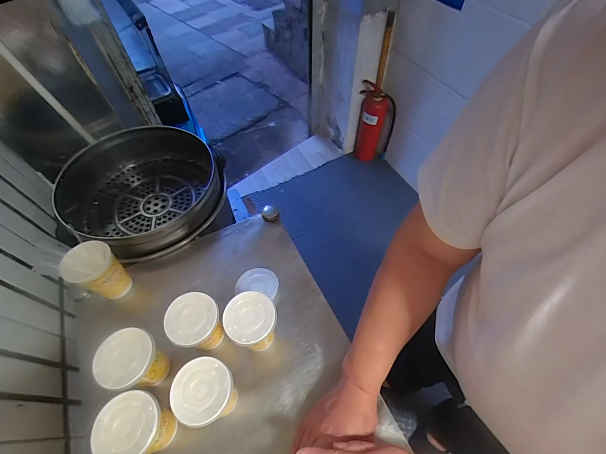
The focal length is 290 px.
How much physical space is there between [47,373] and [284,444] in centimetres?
40.4

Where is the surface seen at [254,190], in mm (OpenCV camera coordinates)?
(-275, -205, 1664)

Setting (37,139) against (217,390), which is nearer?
(217,390)

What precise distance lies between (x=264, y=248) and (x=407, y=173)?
1461mm

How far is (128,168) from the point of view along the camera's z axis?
2.573 ft

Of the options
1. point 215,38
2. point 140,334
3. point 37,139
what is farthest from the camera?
point 215,38

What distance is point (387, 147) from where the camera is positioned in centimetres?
180.9

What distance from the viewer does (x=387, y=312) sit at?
393 mm

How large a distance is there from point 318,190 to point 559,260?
1511 mm

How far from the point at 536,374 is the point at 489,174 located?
172 millimetres

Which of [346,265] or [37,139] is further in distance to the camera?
[346,265]

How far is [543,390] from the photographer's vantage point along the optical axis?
0.24m

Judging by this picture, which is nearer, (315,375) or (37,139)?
(315,375)

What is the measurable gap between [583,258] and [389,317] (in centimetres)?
23.5

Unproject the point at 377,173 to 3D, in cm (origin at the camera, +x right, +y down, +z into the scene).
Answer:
(45.8, -33.2, 181.6)

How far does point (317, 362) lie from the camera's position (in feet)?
1.61

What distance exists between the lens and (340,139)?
5.840 feet

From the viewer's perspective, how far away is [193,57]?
2323mm

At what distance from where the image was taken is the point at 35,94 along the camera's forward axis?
23.31 inches

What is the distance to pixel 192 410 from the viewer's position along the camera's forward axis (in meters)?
0.37

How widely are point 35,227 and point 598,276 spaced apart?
2.799 ft

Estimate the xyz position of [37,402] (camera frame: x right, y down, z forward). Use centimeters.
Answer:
(-39.6, 26.3, 43.7)

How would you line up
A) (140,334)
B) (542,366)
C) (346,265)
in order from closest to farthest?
(542,366), (140,334), (346,265)
